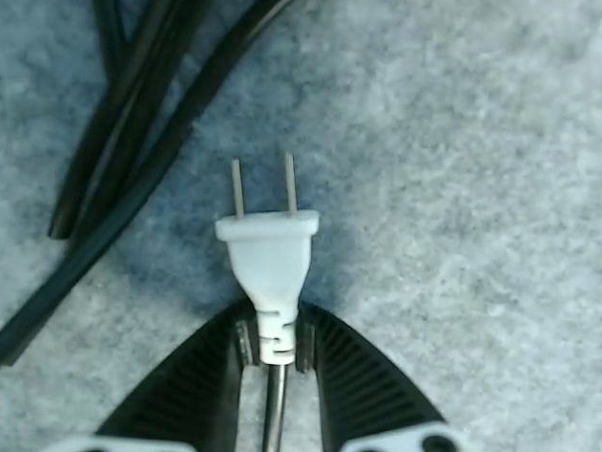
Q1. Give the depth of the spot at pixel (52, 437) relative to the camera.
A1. Maybe 142 millimetres.

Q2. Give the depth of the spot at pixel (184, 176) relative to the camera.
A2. Maybe 115 millimetres.

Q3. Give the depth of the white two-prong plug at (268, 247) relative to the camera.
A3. Maybe 115 millimetres.

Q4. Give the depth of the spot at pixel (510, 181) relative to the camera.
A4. Maybe 115 millimetres.

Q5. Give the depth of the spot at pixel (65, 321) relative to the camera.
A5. Maybe 128 millimetres.

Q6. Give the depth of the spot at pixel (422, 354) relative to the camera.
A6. Maybe 132 millimetres.

